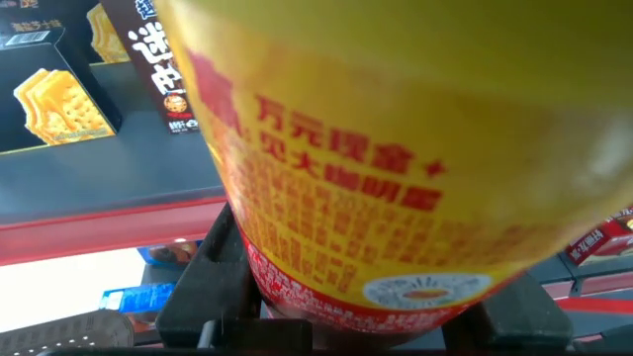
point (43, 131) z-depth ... 0.33 m
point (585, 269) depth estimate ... 0.62 m
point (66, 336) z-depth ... 0.27 m
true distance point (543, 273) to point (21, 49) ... 0.85 m
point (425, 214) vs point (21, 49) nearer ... Point (425, 214)
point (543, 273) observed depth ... 0.65 m
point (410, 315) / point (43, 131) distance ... 0.41 m
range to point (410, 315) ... 0.06 m
